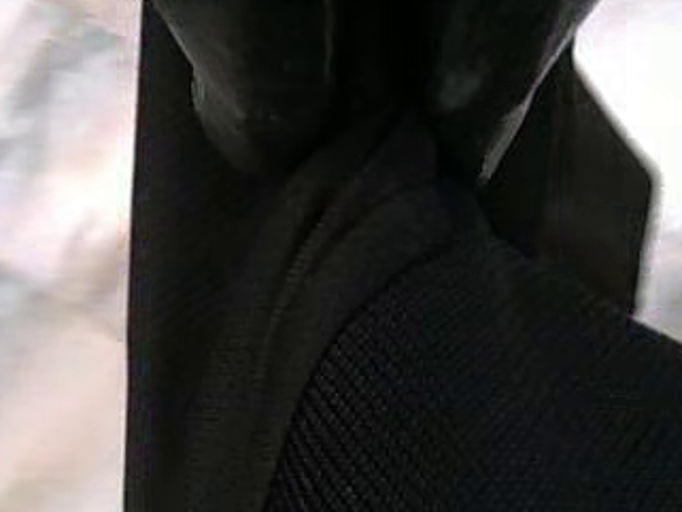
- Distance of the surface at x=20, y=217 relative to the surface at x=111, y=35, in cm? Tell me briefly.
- approx 21.3 centimeters
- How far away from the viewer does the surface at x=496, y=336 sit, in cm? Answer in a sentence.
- Its depth is about 7.6 centimeters.
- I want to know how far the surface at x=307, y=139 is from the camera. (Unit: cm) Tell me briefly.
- Looks like 8.1 centimeters.
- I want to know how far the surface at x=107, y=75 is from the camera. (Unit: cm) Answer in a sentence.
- The camera is 86.1 centimeters from the surface at x=107, y=75.
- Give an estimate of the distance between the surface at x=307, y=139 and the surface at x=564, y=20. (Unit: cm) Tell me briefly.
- Roughly 2.6 centimeters in a straight line.
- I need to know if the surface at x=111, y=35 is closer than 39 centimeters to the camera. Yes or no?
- no
